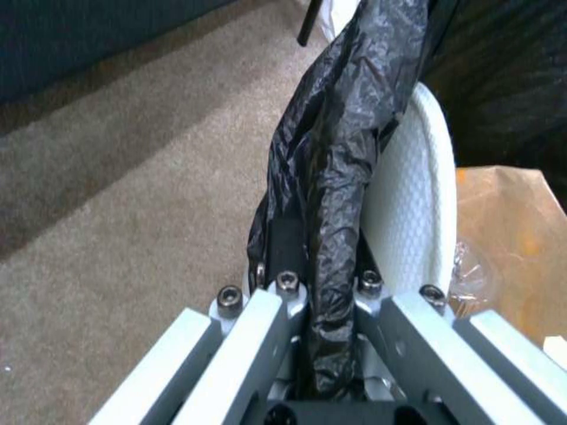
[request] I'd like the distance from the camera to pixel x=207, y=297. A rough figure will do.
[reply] Approx. 42 cm.
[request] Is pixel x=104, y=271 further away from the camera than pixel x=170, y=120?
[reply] Nope.
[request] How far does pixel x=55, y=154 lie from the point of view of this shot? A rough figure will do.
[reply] Approx. 41 cm.
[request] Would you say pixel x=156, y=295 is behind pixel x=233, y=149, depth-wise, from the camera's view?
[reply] Nope.
